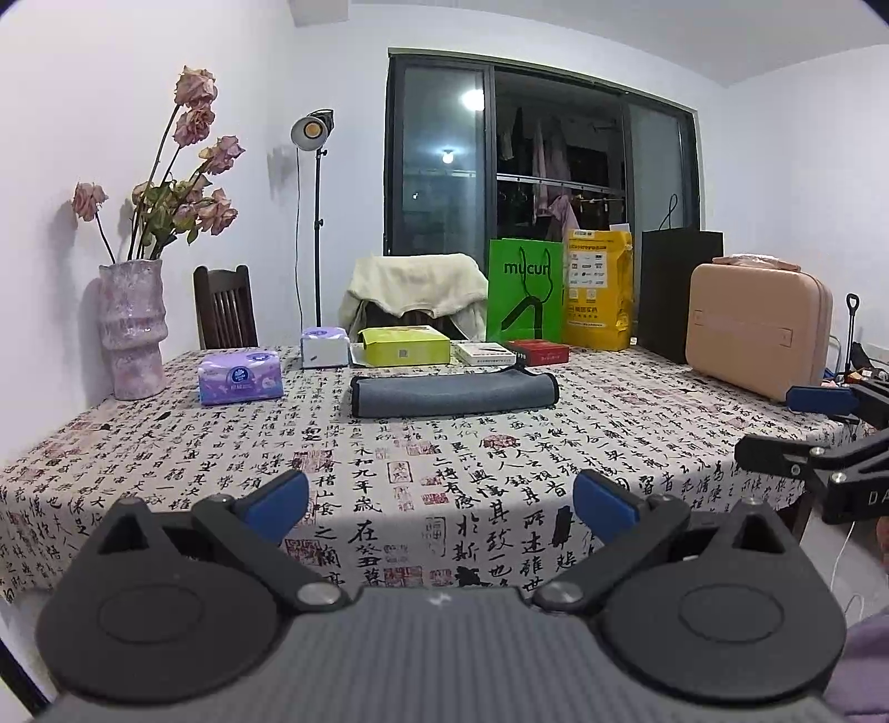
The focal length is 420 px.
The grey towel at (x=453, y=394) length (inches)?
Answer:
11.3 in.
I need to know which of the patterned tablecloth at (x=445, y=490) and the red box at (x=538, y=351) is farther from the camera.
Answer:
The red box sits farther back.
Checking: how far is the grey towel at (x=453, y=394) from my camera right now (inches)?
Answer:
The camera is 21.9 in from the grey towel at (x=453, y=394).
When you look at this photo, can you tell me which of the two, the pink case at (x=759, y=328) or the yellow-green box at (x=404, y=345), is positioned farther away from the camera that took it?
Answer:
The yellow-green box is more distant.
